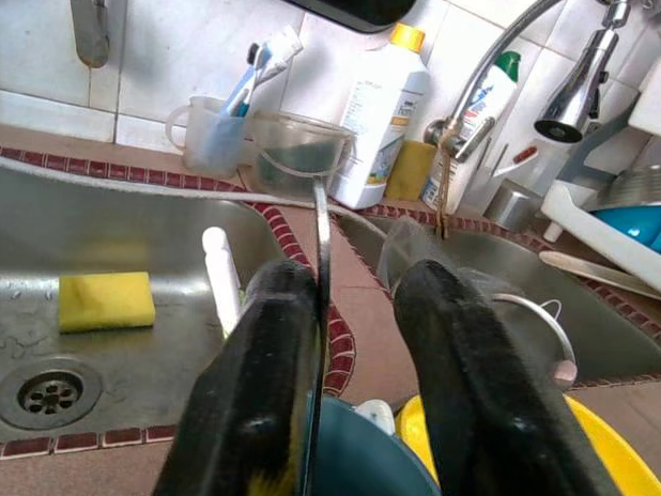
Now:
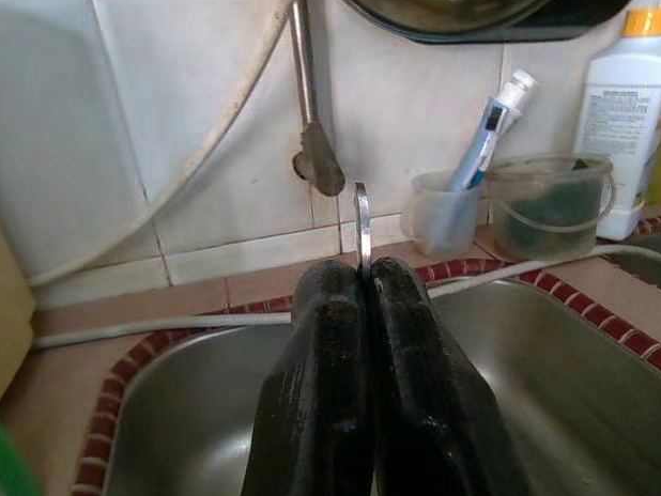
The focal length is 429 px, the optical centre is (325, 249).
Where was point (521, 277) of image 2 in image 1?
[255, 206]
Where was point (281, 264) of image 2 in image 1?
[44, 130]
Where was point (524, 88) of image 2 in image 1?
[292, 44]
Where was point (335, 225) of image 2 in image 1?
[112, 112]
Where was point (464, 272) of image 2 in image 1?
[214, 188]
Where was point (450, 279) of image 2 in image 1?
[195, 189]
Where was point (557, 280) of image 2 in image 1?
[278, 214]
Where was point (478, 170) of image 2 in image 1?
[242, 102]
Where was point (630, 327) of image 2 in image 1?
[301, 252]
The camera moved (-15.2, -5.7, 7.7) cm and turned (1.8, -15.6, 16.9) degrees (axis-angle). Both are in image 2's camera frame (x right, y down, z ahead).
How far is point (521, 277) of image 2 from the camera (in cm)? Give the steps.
In image 1: (255, 206)
Lens distortion: small
Without the rotation = (255, 206) rotated by (-1.8, 15.6, -16.9) degrees = (364, 225)
Parallax in x = 364 - 521 = -157 px
Pixels from centre = 364 - 325 = 39 px
Depth = (focal length * move right - pixels from centre * move ahead) / parallax = (429 * (-15.2) - 39 * 7.7) / (-157) = (-6520.8 - 300.3) / (-157) = -6821.1 / (-157) = 43.4 cm
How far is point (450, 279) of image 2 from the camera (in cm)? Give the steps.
In image 1: (195, 189)
Lens distortion: small
Without the rotation = (195, 189) rotated by (-1.8, 15.6, -16.9) degrees = (305, 227)
Parallax in x = 305 - 450 = -145 px
Pixels from centre = 305 - 325 = -20 px
Depth = (focal length * move right - pixels from centre * move ahead) / parallax = (429 * (-15.2) - (-20) * 7.7) / (-145) = (-6520.8 - (-154)) / (-145) = -6366.8 / (-145) = 43.9 cm
